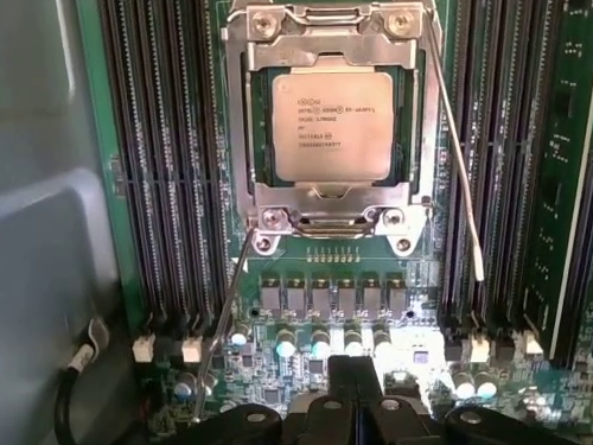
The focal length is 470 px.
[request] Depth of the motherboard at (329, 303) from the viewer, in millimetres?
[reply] ~191mm.
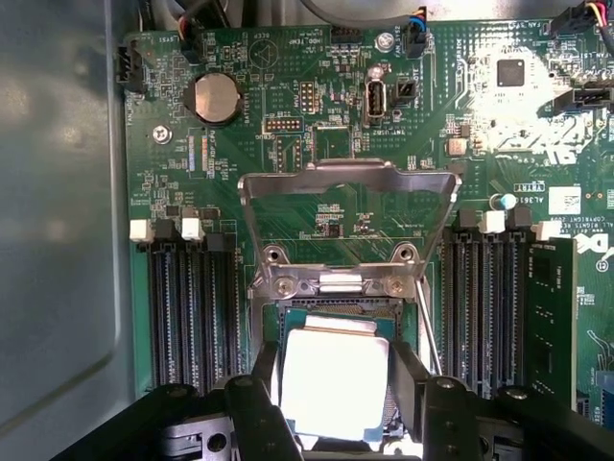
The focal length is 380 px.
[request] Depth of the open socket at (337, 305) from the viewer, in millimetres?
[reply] ~156mm.
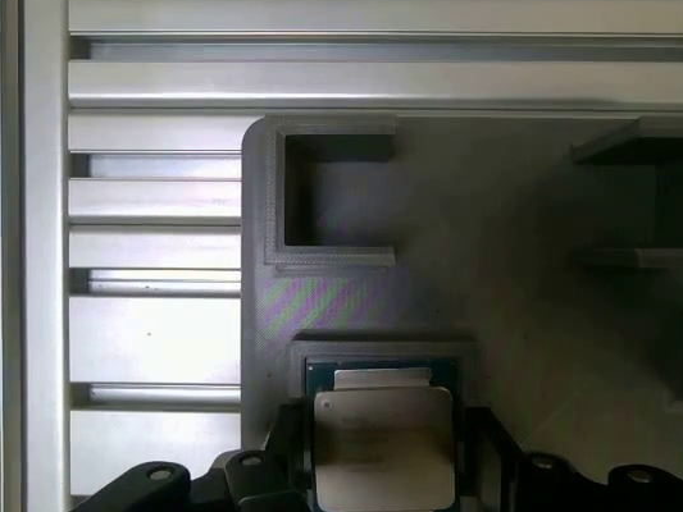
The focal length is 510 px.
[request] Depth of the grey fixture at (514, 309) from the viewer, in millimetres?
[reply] ~163mm.
